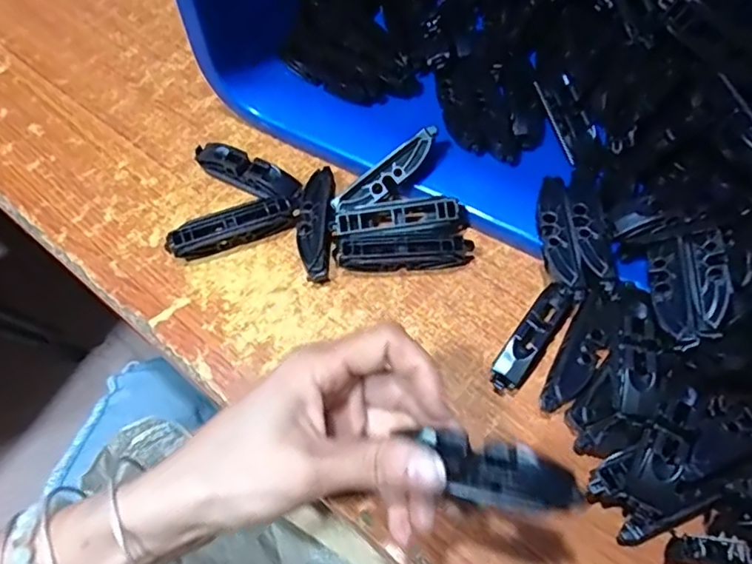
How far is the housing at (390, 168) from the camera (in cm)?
36.5
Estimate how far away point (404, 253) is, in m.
0.351
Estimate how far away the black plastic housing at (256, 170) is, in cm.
38.9
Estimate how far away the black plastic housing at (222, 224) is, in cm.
36.8
